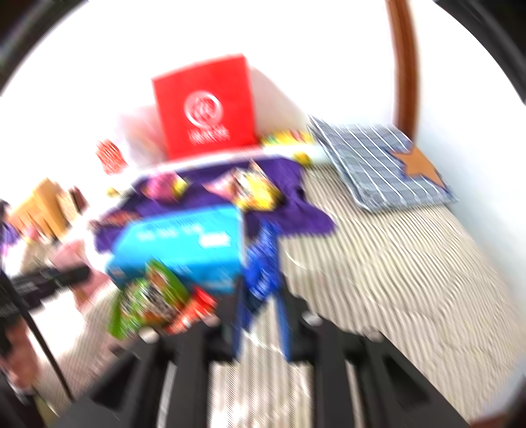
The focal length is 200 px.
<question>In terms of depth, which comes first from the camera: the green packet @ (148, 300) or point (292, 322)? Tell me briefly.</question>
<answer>Point (292, 322) is the nearer one.</answer>
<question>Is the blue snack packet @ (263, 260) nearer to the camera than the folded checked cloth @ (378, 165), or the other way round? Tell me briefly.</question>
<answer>the blue snack packet</answer>
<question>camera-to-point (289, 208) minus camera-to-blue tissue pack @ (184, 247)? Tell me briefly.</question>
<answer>0.068 m more distance.</answer>
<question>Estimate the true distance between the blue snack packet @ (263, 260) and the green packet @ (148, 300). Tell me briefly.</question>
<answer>About 0.108 m, straight-line.</answer>
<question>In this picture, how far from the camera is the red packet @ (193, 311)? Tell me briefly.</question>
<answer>About 0.159 m.</answer>
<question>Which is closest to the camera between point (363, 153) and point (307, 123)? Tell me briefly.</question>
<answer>Point (363, 153) is closest.</answer>
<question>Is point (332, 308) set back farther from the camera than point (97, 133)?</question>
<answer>No.</answer>
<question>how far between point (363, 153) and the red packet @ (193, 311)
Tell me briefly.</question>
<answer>Roughly 0.428 m in a straight line.</answer>
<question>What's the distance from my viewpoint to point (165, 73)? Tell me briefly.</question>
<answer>0.323 m or so.</answer>
